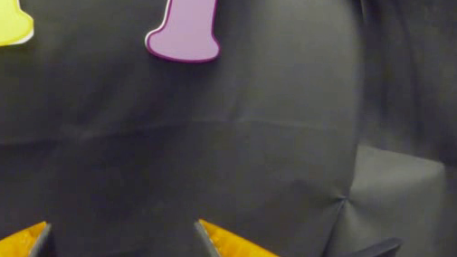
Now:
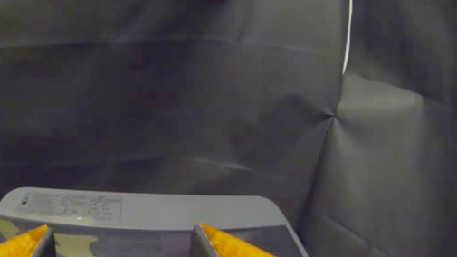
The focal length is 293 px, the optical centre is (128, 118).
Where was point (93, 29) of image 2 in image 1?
[50, 122]
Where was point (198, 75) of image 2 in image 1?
[186, 168]
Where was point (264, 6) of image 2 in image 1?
[265, 75]
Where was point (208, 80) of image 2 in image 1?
[198, 173]
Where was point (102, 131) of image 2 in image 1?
[74, 236]
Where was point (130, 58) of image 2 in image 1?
[100, 155]
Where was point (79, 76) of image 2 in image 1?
[38, 179]
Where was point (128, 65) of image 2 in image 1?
[97, 164]
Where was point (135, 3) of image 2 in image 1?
[101, 85]
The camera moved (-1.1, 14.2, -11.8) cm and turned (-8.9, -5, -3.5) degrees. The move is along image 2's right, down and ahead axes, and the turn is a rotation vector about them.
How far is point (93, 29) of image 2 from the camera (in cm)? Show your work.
Same point in image 1: (50, 122)
Lens distortion: too large to triangulate
Depth: about 58.2 cm
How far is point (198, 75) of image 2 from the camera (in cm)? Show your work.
Same point in image 1: (186, 168)
Lens distortion: too large to triangulate
Depth: about 63.6 cm
